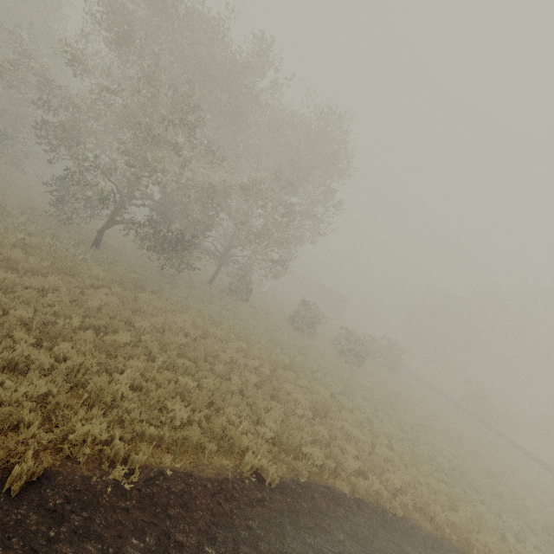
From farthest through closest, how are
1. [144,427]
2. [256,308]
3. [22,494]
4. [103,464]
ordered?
1. [256,308]
2. [144,427]
3. [103,464]
4. [22,494]

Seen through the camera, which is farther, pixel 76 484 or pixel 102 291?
pixel 102 291

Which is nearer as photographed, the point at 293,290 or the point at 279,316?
the point at 279,316

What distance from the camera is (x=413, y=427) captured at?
52.9ft

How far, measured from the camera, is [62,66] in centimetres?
2300

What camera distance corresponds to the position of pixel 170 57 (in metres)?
15.8

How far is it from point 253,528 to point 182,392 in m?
4.00

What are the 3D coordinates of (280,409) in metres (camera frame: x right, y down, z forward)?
(0.11, 4.77, 10.00)

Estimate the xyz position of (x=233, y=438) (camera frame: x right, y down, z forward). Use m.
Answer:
(-1.12, 4.13, 7.09)

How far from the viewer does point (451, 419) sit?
70.0 ft

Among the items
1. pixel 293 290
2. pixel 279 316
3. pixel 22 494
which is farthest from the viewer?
pixel 293 290

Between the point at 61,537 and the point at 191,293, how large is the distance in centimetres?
1534

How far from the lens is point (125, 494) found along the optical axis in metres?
4.96

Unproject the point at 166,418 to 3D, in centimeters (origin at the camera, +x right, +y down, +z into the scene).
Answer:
(-263, 337, 660)

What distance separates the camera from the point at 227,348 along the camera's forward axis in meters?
13.1

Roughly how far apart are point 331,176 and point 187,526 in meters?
21.8

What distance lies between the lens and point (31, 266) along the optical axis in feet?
35.2

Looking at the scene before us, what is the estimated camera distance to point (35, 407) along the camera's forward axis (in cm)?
558

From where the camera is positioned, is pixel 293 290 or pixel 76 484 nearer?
pixel 76 484
